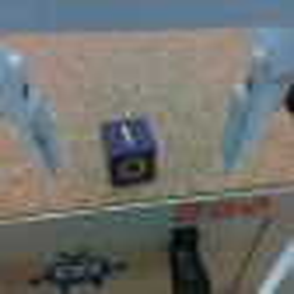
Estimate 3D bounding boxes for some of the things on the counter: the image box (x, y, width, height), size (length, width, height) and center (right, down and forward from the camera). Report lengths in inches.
- purple cube: [102, 119, 56, 67]; [1.4, 1.3, 1.4]; [-0.6, 0.2, 11.0] in

